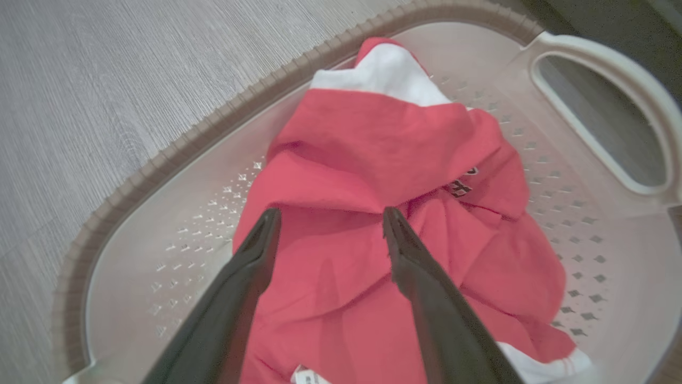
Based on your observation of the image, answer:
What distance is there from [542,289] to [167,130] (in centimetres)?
36.7

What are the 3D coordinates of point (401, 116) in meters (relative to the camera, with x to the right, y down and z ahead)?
(0.029, -0.031, 0.120)

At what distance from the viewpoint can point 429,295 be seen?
0.071 meters

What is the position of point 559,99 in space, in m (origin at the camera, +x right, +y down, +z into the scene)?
(0.129, -0.048, 0.147)

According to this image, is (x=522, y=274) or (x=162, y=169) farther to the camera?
(x=522, y=274)

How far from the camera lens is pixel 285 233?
150 millimetres

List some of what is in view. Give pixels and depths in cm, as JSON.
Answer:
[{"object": "bright red thin-fabric clothing", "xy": [373, 138], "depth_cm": 12.0}, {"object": "small oval cream plastic basket", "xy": [160, 165], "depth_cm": 12.1}, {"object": "white handle", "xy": [602, 106], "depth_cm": 13.3}]

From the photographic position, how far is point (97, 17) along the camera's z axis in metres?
0.315

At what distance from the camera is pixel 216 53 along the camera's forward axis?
30.7 cm

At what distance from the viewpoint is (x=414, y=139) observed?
12.3cm

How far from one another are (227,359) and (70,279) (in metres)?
0.108

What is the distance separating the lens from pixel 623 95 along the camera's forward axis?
0.123 m

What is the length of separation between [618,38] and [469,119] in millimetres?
249

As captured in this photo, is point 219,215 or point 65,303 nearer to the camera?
point 65,303

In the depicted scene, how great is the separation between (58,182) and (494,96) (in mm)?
429

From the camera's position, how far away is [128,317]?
13.4 centimetres

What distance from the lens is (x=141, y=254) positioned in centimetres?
13.8

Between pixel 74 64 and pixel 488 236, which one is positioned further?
pixel 74 64
